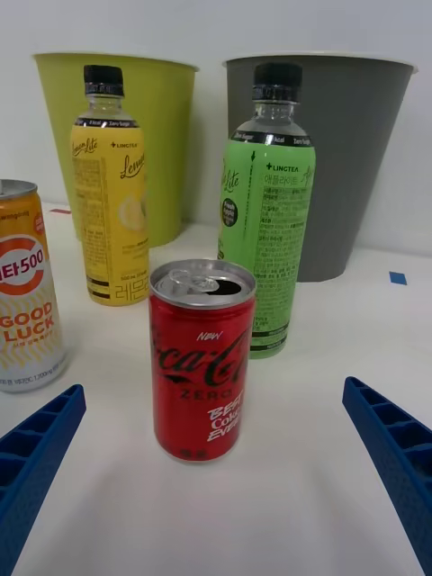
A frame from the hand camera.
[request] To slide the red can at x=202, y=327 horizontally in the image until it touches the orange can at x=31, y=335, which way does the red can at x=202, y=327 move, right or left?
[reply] Left
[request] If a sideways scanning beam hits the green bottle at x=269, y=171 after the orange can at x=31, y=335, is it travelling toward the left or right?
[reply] Right
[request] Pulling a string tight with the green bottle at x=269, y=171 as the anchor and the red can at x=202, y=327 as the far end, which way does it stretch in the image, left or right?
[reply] Left
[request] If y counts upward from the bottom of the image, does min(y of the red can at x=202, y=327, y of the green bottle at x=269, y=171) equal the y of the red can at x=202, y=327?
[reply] Yes
